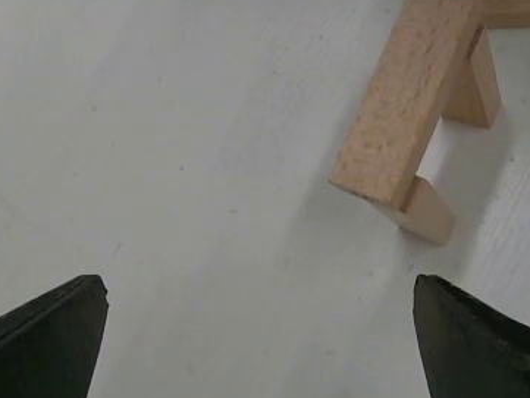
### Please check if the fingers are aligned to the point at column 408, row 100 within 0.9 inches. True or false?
False.

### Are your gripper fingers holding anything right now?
No, there is nothing between my gripper fingers.

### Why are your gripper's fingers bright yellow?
My gripper's fingers aren't bright yellow; they are black.

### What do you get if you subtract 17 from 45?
Subtracting 17 from 45 gives 28.

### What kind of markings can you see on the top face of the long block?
Small dark wood-grain flecks

